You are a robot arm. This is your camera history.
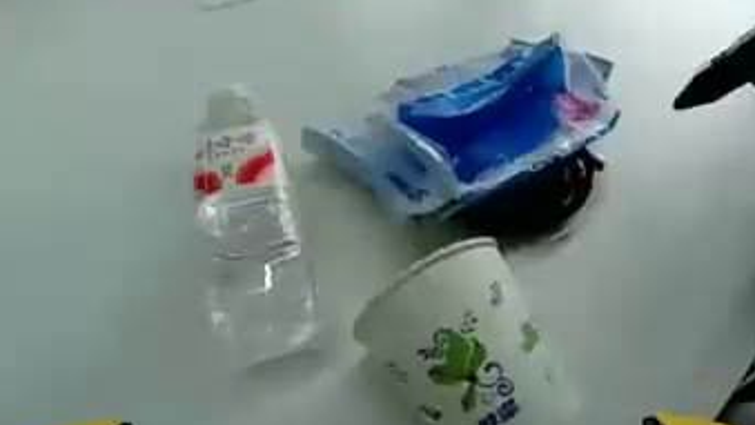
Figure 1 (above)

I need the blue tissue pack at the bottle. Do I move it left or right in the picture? Left
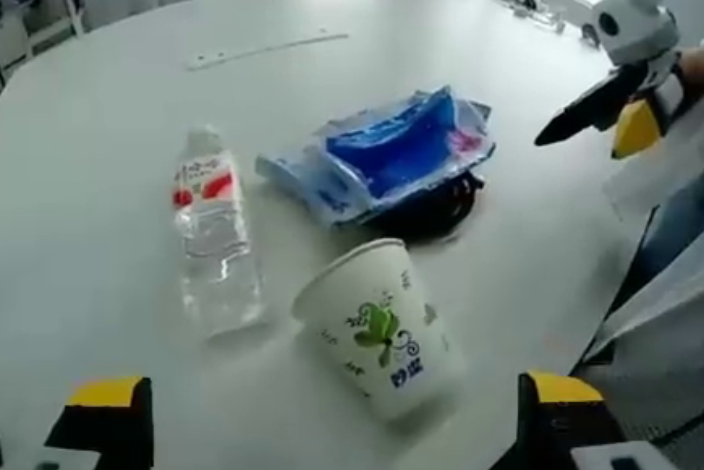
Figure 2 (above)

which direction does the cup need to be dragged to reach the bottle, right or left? Left
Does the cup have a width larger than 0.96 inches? Yes
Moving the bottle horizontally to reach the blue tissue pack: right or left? Right
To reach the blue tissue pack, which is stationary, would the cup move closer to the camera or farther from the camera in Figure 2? Farther
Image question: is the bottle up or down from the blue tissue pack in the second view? Down
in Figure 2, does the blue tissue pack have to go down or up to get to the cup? Down
